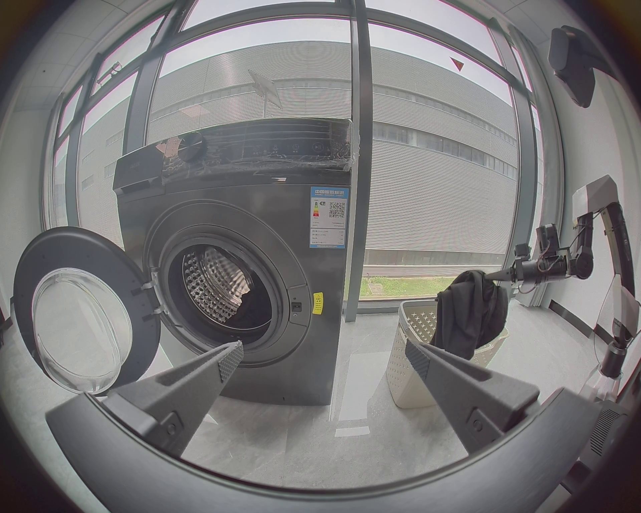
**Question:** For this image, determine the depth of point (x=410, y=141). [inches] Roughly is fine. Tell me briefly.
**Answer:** Point (x=410, y=141) sits 32 inches from the camera.

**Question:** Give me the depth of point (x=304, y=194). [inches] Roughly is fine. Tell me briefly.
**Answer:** The camera's distance to point (x=304, y=194) comes out to 12 inches.

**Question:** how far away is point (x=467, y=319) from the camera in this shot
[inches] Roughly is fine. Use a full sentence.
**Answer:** From the look of it, point (x=467, y=319) is 13 inches from the camera.

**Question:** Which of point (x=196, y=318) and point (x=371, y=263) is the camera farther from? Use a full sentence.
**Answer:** Ranking point (x=196, y=318) and point (x=371, y=263) by depth, the farther comes out as point (x=371, y=263).

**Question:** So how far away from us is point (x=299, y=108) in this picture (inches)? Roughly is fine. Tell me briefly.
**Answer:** The range from the camera to point (x=299, y=108) is 30 inches.

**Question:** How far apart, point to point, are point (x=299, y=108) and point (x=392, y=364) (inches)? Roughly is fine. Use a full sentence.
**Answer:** A string stretched from point (x=299, y=108) to point (x=392, y=364) would measure 52 inches.

